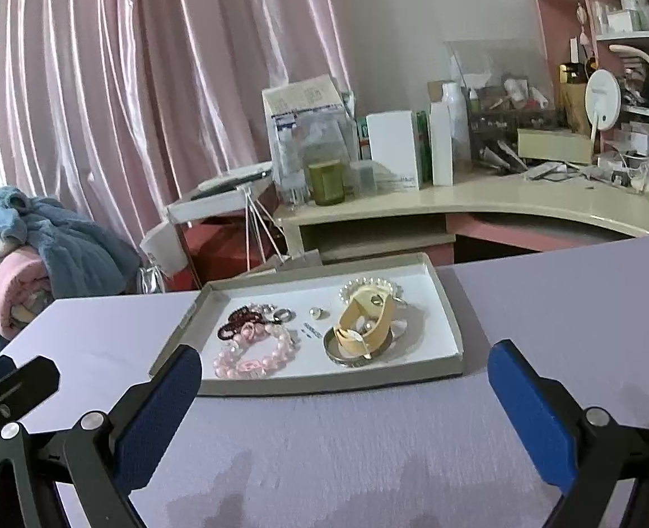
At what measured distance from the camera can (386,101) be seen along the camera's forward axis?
1002 mm

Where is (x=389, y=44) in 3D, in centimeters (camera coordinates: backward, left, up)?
(-91.0, -19.5, 68.4)

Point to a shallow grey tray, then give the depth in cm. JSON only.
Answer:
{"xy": [450, 324], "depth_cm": 31.1}

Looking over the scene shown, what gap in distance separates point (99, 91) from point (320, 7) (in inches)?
32.36

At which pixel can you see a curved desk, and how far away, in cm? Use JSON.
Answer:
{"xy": [541, 202], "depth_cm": 59.3}

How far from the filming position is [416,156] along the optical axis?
29.30 inches

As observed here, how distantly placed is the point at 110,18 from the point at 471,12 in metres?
1.23

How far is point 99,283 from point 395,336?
1.08 m

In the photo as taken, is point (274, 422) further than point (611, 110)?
No

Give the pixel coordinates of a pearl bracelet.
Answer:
(376, 283)

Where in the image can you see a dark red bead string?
(237, 320)

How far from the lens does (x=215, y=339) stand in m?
0.39

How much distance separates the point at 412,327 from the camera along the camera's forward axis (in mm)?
340

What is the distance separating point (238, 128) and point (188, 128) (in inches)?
7.58

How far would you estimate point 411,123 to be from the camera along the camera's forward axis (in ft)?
2.33

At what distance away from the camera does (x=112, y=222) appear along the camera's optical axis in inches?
46.18

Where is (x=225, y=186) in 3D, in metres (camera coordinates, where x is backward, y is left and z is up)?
(-0.796, 0.240, 0.184)

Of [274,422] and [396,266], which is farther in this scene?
[396,266]

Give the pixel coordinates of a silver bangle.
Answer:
(346, 361)

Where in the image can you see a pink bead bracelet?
[256, 353]

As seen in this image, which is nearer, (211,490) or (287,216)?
(211,490)

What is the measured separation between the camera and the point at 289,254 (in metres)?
0.78

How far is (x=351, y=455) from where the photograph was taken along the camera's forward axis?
0.736 ft
